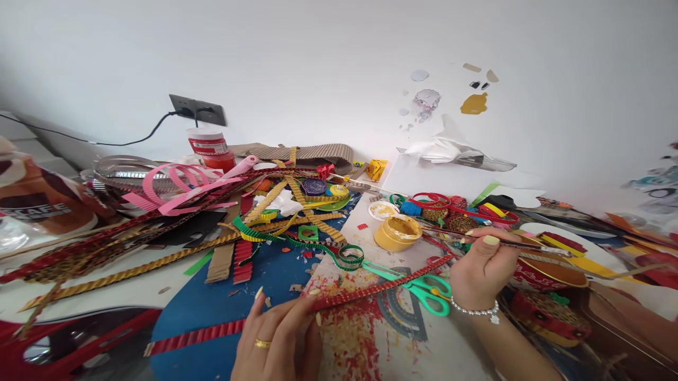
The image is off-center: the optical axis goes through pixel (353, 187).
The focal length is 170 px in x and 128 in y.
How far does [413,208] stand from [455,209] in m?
0.088

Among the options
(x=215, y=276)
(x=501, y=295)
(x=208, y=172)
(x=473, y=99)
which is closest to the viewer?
(x=215, y=276)

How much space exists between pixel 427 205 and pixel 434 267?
14.9 cm

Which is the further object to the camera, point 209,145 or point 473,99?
point 473,99

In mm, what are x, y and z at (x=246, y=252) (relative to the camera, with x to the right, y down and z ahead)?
(-152, 122, 238)

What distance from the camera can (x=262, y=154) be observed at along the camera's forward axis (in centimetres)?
48.1

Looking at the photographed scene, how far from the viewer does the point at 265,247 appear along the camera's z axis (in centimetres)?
25.5

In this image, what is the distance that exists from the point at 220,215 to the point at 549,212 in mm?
851

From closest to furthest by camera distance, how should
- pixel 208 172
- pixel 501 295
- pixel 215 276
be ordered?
pixel 215 276
pixel 501 295
pixel 208 172

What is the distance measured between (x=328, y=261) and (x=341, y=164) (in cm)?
40.2

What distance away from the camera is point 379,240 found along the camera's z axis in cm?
28.7

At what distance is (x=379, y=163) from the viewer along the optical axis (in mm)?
511

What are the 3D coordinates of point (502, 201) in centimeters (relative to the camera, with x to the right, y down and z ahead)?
(36.0, 4.5, 40.6)

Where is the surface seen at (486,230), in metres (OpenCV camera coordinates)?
(0.141, 0.060, 0.178)

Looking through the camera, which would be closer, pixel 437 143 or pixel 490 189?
pixel 437 143

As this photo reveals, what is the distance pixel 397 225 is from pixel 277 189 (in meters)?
0.236

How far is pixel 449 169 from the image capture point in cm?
36.8

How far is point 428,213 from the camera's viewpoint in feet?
1.130

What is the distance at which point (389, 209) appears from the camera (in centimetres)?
36.9

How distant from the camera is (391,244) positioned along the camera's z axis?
0.282 meters

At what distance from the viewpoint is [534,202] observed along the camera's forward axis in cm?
52.2

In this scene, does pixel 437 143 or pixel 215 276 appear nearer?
pixel 215 276

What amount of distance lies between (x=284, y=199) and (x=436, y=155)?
30.3 cm
